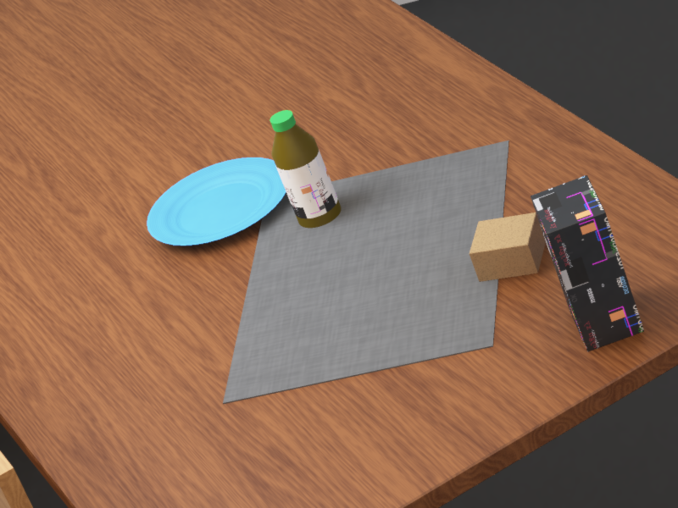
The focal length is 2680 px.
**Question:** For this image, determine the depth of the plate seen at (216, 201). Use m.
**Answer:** 3.57 m

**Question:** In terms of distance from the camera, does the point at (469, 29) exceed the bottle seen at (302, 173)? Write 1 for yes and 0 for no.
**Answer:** 1

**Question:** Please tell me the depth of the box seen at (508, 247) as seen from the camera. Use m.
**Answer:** 3.17 m

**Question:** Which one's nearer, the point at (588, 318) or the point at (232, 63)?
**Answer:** the point at (588, 318)

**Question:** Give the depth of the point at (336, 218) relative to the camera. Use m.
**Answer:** 3.44 m

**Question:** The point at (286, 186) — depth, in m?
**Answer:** 3.42 m

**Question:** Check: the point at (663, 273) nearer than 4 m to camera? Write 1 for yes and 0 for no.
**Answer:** 1

